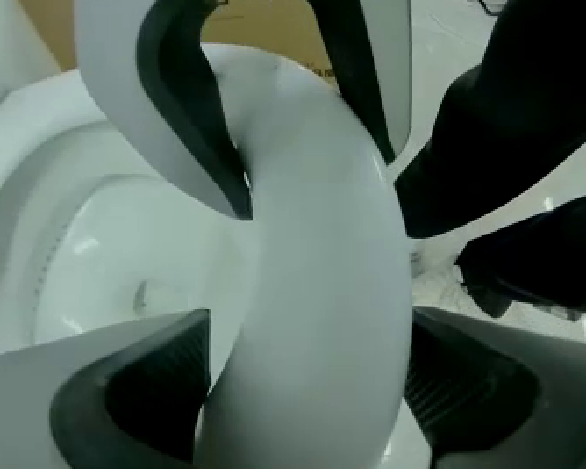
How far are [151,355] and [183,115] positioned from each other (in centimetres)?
7.4

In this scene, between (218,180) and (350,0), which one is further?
(218,180)

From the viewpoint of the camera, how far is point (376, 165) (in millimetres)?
82

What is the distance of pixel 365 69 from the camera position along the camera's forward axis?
3.10 inches

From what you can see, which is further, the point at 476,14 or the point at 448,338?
the point at 476,14

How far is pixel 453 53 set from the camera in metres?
0.85

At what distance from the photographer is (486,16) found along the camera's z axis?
3.205 ft

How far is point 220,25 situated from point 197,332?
59.5 cm

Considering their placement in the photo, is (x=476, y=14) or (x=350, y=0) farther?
(x=476, y=14)

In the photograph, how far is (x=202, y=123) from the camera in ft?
0.30

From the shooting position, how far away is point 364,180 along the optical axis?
7.9 cm

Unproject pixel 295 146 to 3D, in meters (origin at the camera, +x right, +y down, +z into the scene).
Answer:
(0.001, -0.032, 0.092)

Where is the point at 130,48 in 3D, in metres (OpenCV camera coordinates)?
(-0.051, -0.054, 0.061)

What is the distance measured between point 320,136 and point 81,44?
0.289 feet

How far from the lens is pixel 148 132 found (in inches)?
3.27

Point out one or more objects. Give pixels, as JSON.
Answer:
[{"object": "open bowl", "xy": [74, 241]}]

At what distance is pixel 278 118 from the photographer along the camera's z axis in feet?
0.31

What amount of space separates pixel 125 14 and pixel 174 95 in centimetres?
3.0
